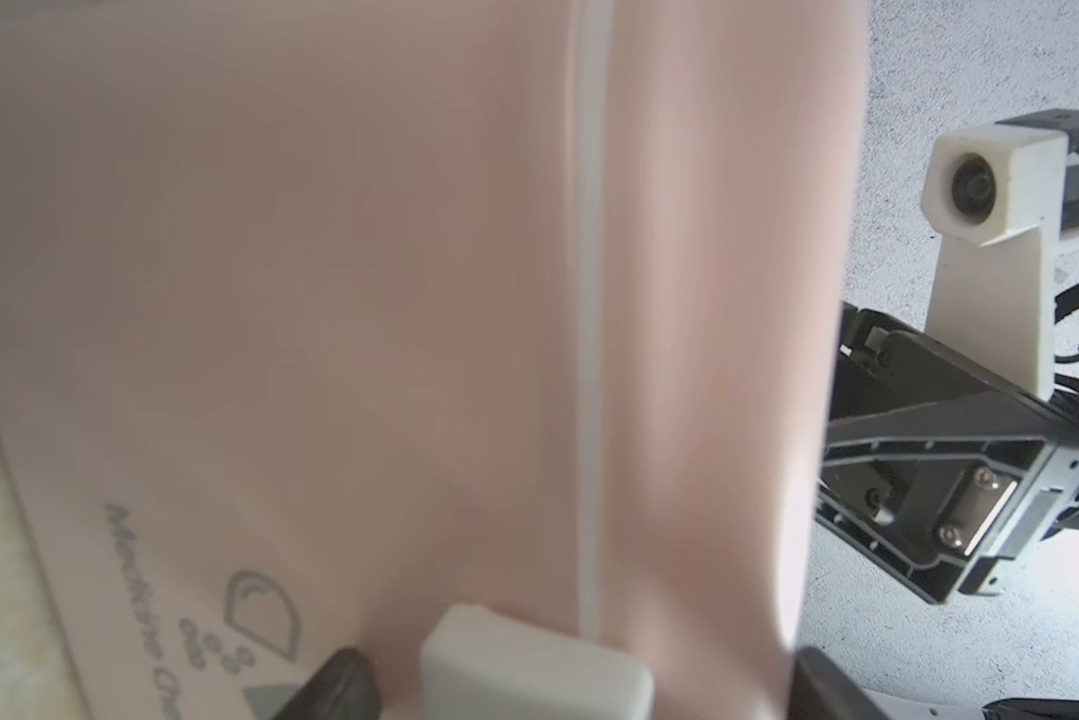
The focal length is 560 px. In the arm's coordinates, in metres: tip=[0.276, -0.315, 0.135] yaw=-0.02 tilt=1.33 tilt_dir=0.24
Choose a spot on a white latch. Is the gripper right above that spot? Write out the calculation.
White latch: pixel (539, 696)
Spot straight below the gripper: (68, 558)
Offset right in the image ≈ -0.022 m (as if seen from straight overhead; perspective puts the point's pixel right of the landing spot)
Offset up in the image ≈ 0.015 m (as if seen from straight overhead; perspective puts the point's pixel below the landing spot)
Image right, in the arm's axes = (cos(yaw), sin(yaw)) = (cos(-0.02), sin(-0.02)) = (1.000, -0.020)
Image up, in the arm's axes = (-sin(yaw), cos(yaw)) = (0.020, 1.000)
Move = offset right × image right + offset up × image up = -0.022 × (1.000, -0.020) + 0.015 × (0.020, 1.000) = (-0.022, 0.015) m
New position = tip + move = (0.276, -0.315) + (-0.022, 0.015) = (0.254, -0.300) m
Length of the move = √((-0.022)² + 0.015²) = 0.027 m
Lined up (within 0.02 m)? 0.027 ≥ 0.02, so no
